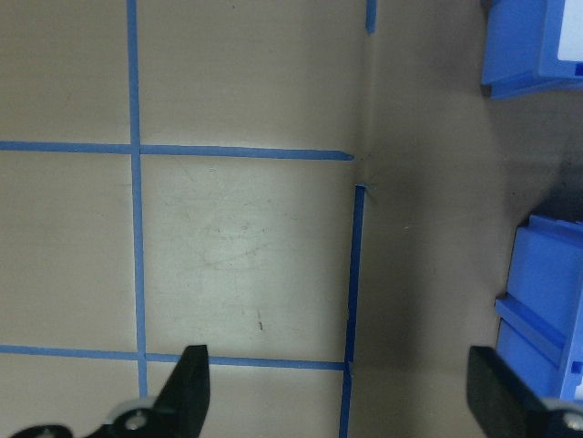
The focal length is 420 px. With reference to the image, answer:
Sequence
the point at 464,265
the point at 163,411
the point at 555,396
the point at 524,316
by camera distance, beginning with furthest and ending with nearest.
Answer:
1. the point at 464,265
2. the point at 524,316
3. the point at 555,396
4. the point at 163,411

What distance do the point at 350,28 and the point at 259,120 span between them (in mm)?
128

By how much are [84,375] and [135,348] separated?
0.074m

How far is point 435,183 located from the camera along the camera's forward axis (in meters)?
0.440

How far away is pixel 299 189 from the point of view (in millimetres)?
448

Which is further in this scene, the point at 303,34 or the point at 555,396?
the point at 303,34

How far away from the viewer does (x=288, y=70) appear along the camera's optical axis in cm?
42.7

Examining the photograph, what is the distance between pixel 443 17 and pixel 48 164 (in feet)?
1.428

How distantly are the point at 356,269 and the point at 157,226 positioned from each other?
0.223m

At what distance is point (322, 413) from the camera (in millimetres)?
493

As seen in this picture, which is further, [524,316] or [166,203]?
[166,203]

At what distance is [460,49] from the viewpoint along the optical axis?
1.365 feet

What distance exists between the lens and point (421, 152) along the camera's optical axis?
43.5 centimetres

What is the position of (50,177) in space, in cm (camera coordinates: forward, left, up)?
(45.6, 26.5, 4.5)

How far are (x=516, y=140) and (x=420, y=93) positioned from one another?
0.109m

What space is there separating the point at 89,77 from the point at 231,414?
1.336 ft

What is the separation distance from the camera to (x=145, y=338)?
48.6cm

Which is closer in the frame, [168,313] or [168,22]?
[168,22]

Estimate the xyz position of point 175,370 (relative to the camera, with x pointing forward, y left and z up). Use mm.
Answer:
(125, 36, -45)

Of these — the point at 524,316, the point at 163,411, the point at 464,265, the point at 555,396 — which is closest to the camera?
the point at 163,411

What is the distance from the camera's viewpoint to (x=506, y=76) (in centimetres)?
36.9

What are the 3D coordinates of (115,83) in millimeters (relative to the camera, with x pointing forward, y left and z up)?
(436, 186, 141)

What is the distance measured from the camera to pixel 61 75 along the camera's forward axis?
0.437m
